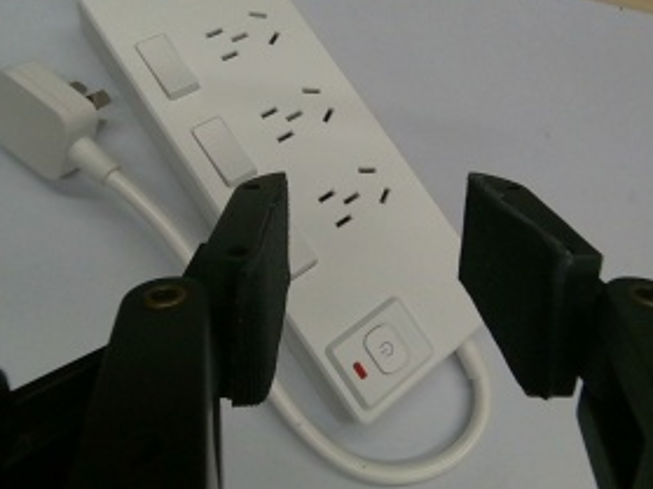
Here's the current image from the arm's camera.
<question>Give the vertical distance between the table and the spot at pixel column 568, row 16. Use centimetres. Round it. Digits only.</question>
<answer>0</answer>
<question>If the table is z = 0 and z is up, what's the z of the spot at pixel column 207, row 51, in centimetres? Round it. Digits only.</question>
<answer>2</answer>
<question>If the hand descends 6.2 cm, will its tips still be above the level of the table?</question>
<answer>Yes.</answer>
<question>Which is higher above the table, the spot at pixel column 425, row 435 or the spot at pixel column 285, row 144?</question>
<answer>spot at pixel column 285, row 144</answer>
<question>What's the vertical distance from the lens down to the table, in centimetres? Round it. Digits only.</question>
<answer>22</answer>
